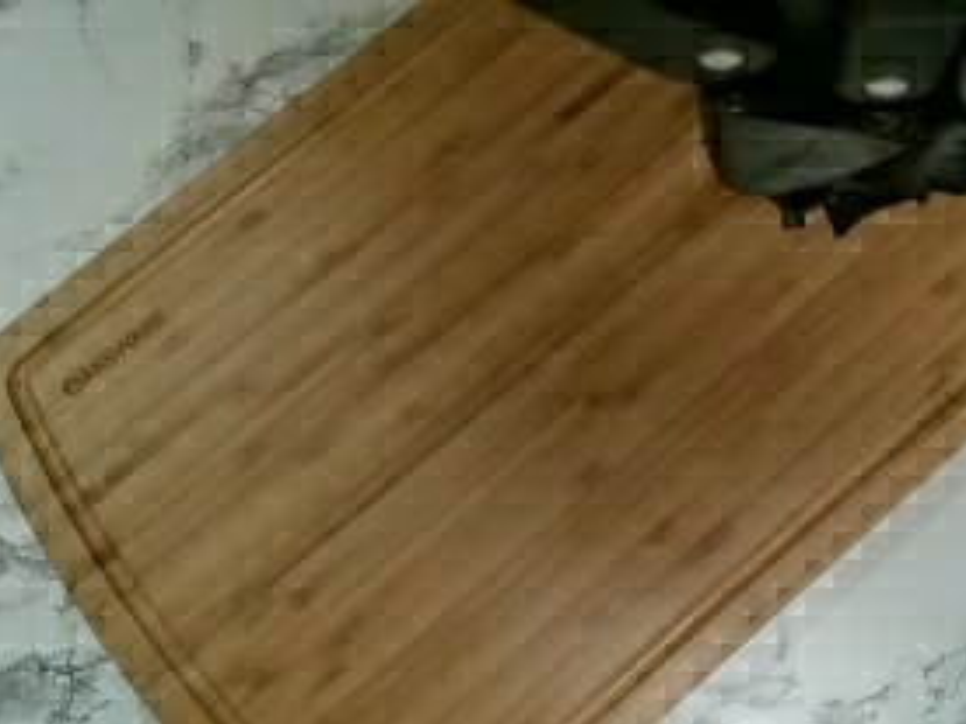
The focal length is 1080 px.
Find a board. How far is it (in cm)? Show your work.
Position in the image: (495, 456)
Edge pixels: (306, 96), (769, 616)
Size in the image = sqrt((769 - 306)**2 + (616 - 96)**2) = 696 px
Actual size ~ 29.7 cm
Distance from the camera = focal length * actual size / size in the image = 1080 * 29.7 / 696 = 46.1 cm
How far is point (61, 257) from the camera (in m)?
0.47
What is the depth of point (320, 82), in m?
0.47
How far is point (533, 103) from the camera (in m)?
0.46
